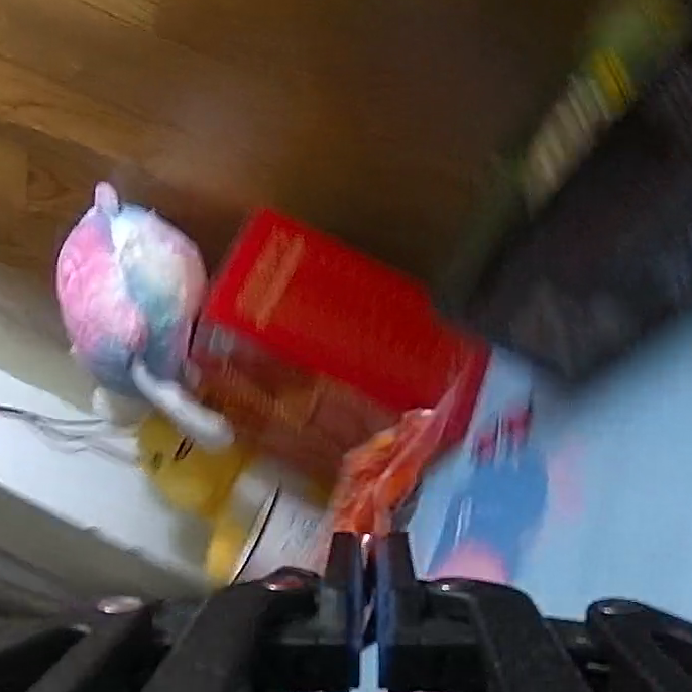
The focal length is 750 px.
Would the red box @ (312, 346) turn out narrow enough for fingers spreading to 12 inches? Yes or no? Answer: yes
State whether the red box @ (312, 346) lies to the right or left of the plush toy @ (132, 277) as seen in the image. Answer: right
